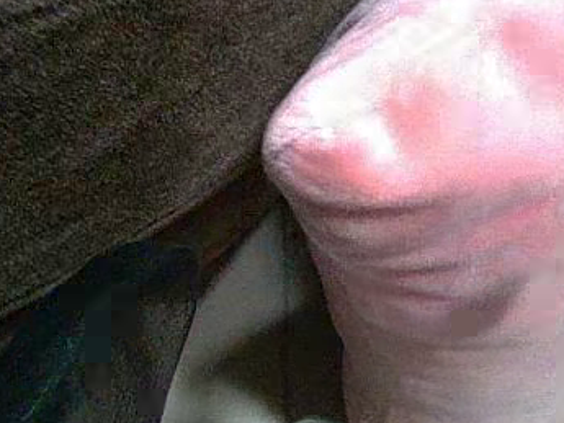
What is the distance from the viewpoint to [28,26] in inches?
4.34

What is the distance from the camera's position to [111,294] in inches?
3.22

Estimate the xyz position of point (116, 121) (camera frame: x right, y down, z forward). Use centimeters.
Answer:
(-3.6, -2.0, 15.0)

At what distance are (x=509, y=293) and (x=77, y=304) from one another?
0.388 feet

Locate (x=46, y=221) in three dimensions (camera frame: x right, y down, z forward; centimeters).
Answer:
(-5.9, 0.2, 17.6)

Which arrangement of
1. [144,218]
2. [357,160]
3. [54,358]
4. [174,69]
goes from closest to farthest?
[54,358] → [357,160] → [174,69] → [144,218]

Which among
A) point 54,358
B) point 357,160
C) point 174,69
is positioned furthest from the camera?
point 174,69

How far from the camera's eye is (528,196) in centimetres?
13.2

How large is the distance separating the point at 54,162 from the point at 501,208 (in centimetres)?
9.6

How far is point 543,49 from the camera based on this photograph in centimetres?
12.7

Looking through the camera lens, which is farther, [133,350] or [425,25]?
[425,25]

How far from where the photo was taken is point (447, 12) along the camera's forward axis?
12.5 centimetres

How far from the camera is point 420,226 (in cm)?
12.8

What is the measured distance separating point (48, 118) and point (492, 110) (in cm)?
8.6

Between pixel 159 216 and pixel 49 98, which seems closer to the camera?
pixel 49 98

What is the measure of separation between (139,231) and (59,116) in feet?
0.28

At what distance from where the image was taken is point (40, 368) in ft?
0.23

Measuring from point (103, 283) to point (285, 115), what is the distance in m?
0.04

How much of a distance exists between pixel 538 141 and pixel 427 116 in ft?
0.09

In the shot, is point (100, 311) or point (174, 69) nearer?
point (100, 311)

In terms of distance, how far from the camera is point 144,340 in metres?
0.09

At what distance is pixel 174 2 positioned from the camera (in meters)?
0.13

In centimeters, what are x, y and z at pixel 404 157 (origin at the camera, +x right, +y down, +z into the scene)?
(2.2, -1.0, 11.7)
